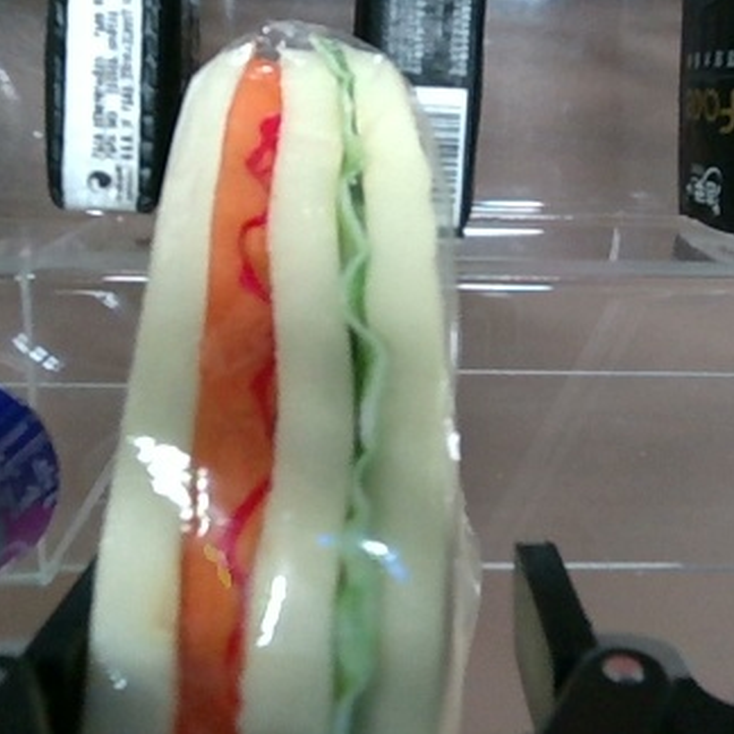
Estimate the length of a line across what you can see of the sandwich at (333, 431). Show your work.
Actual size ≈ 5.1 cm
Edge pixels: (125, 411), (456, 443)
Size in the image = √((456 - 125)² + (443 - 411)²) = 333 px
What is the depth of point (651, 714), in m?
0.092
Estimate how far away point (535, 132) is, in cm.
34.4
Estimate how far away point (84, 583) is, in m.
0.131
